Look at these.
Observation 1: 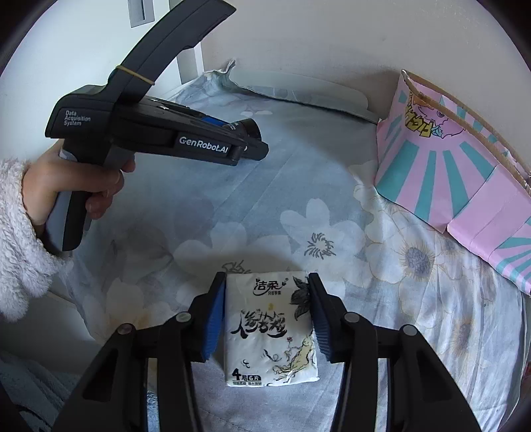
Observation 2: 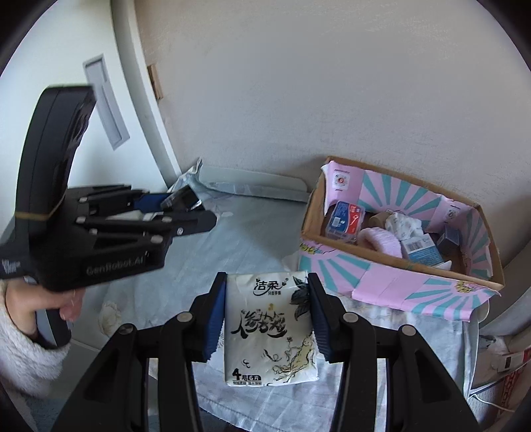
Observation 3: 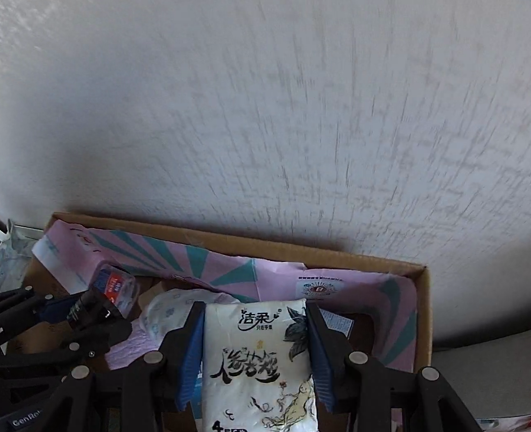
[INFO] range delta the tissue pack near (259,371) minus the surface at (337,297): -0.08 m
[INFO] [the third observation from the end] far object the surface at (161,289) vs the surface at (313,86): the surface at (313,86)
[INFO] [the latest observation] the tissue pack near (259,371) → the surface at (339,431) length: 0.14 m
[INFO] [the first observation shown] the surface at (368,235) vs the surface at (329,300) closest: the surface at (329,300)
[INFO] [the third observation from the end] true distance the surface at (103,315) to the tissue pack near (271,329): 0.11 m
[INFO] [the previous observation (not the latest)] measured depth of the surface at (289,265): 0.31 m
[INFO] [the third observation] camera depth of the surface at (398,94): 0.07 m
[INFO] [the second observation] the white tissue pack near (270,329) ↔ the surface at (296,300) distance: 0.02 m
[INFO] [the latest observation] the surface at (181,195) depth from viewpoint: 0.15 m
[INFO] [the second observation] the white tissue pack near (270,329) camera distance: 0.09 m
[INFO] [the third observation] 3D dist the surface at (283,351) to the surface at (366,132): 0.10 m
